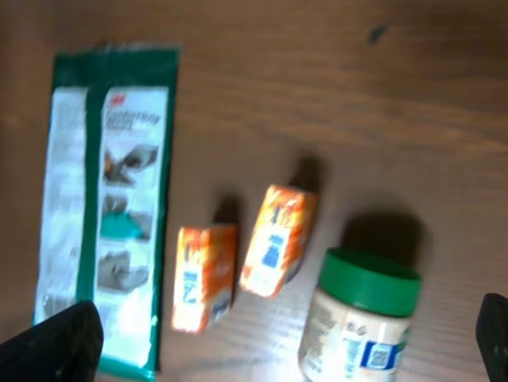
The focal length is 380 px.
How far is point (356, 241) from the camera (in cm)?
28.9
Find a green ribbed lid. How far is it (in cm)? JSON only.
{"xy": [366, 281], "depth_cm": 22.2}
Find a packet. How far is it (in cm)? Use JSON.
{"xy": [107, 165], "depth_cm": 33.7}
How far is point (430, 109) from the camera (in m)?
0.274
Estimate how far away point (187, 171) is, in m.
0.329
